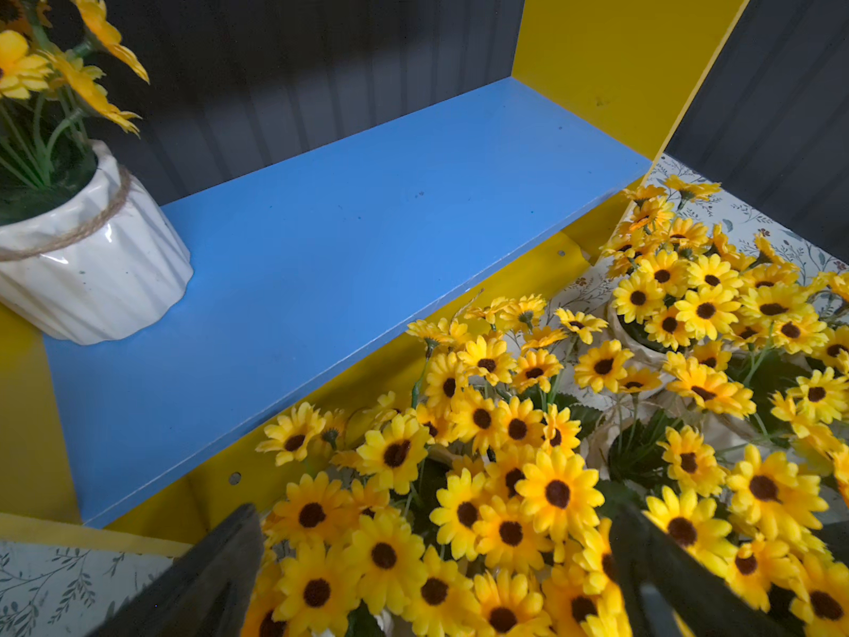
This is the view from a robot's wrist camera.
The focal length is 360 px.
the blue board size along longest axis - 0.491 m
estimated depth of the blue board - 0.277 m
